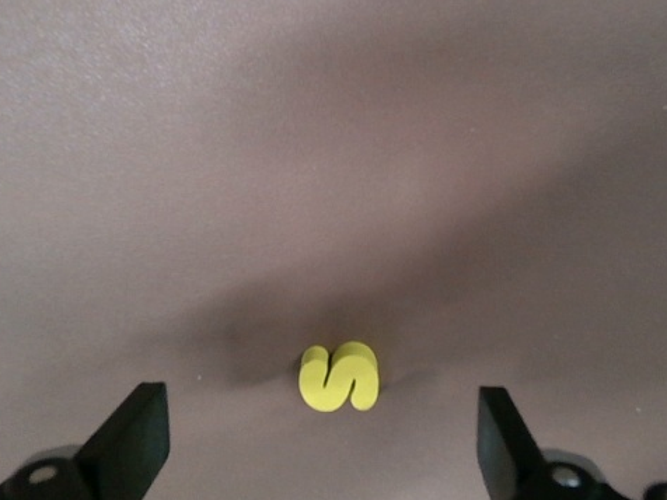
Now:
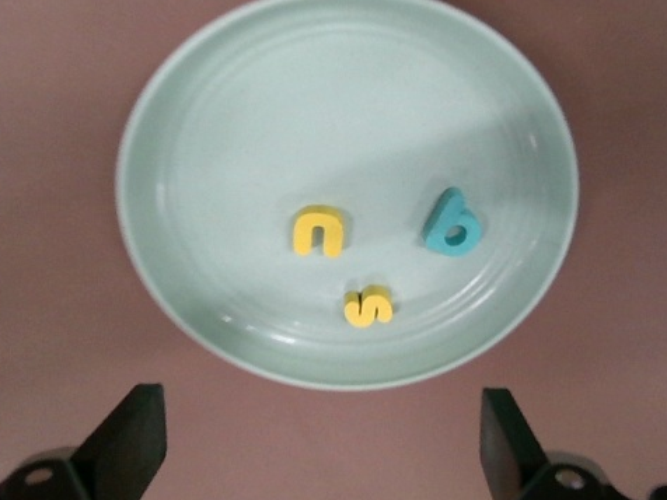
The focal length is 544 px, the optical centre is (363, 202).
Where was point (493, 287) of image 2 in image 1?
out of view
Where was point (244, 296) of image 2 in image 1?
out of view
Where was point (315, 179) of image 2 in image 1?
out of view
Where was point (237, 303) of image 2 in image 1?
out of view
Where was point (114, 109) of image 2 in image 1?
out of view
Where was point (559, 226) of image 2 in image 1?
out of view
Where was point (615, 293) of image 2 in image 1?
out of view
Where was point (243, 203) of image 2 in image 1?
out of view
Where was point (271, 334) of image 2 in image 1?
out of view
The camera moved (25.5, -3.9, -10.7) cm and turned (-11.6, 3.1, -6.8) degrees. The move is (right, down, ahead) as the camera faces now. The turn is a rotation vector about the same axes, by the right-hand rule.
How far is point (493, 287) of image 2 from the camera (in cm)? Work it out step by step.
Match in image 1: out of view, so can't triangulate
Depth by eye ≈ 27.1 cm
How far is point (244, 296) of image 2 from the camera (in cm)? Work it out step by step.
Match in image 1: out of view, so can't triangulate
Depth by eye ≈ 27.8 cm
